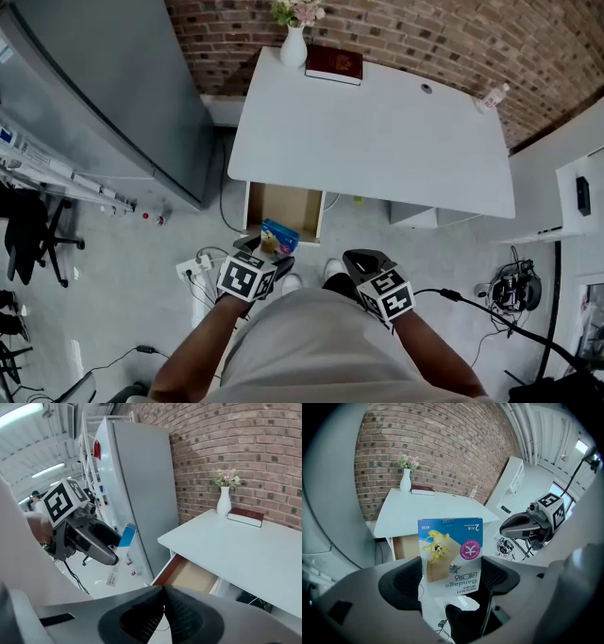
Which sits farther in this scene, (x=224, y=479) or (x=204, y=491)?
(x=204, y=491)

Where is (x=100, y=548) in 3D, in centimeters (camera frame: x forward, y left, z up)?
(17.3, 9.2, -4.3)

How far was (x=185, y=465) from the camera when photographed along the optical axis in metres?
0.888

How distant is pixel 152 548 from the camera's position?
1015 mm

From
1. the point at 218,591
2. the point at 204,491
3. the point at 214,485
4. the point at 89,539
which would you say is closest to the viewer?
the point at 89,539

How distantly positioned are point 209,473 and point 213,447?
0.205m

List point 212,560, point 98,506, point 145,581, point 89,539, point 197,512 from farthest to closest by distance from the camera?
point 98,506 > point 145,581 > point 197,512 > point 212,560 > point 89,539

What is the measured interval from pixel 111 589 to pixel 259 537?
5.023 feet

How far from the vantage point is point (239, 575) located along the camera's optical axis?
0.766ft

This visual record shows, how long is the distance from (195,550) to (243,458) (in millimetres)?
722

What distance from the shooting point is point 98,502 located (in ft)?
5.880

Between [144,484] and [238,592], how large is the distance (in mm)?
1392

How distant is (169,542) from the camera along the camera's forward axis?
1.634ft

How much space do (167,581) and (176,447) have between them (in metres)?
1.184

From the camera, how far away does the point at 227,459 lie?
1.873 ft

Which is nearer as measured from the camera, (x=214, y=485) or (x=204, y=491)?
(x=214, y=485)

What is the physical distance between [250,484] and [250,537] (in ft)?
1.353

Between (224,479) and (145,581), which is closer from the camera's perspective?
(224,479)

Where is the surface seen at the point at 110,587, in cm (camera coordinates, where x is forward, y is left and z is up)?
(116.6, 55.6, -82.2)

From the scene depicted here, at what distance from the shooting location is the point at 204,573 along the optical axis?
50.0cm

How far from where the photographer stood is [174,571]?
2.063 feet

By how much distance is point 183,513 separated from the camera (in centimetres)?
114.8

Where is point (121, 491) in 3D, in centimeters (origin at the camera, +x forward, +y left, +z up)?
(72.7, 21.1, 23.3)
